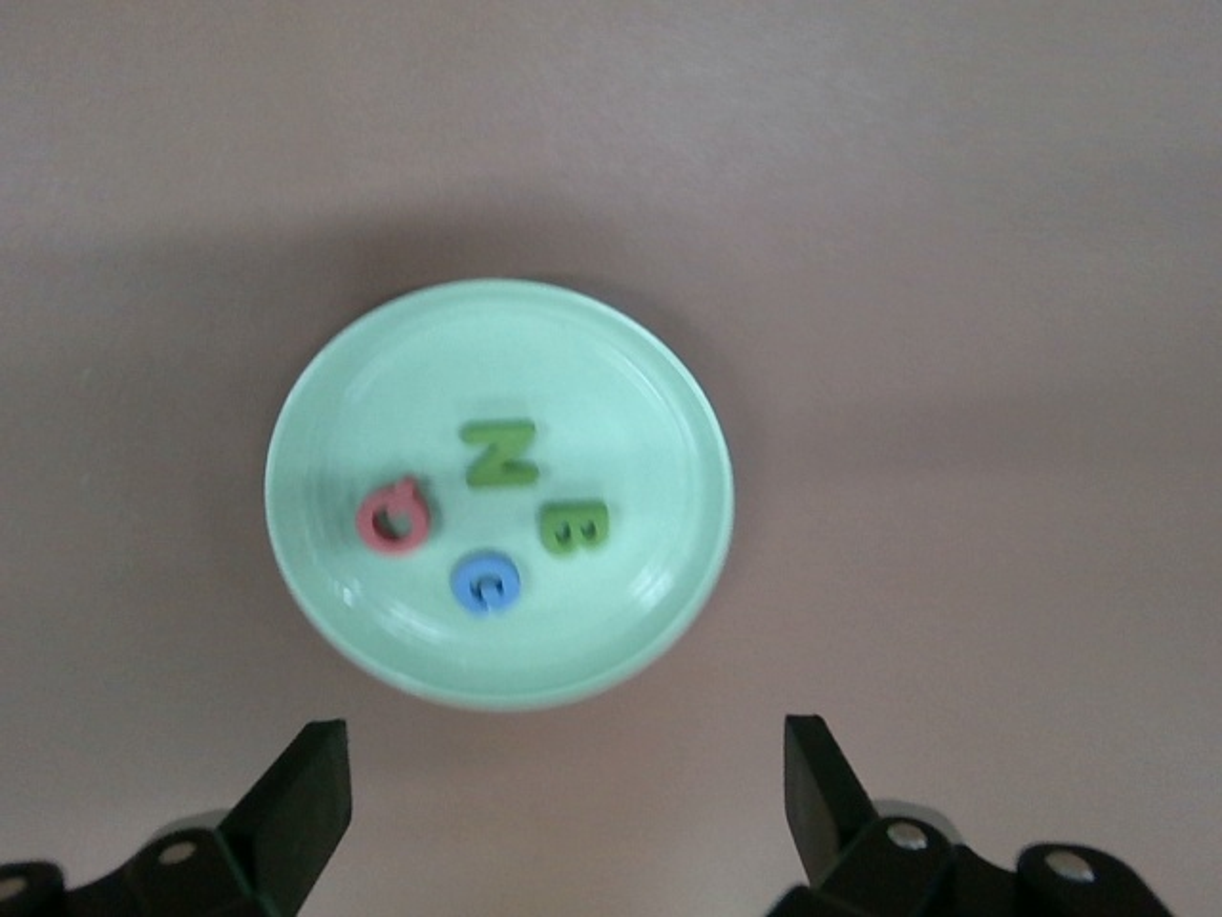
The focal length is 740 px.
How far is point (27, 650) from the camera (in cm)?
35.0
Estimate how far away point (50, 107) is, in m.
0.273
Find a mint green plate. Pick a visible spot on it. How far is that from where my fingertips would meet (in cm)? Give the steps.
Where the fingertips would meet: at (566, 730), depth ≈ 16.4 cm
Mint green plate: at (485, 354), depth ≈ 31.2 cm
Ahead = object depth − fingertip depth = 31.2 − 16.4 = 14.8 cm
Right of the fingertips ≈ -4.4 cm
Down from the fingertips ≈ -10.5 cm
Distance = √(ahead² + right² + down²) = √(14.8² + (-4.4)² + (-10.5)²) = 18.7 cm
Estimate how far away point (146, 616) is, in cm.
34.9
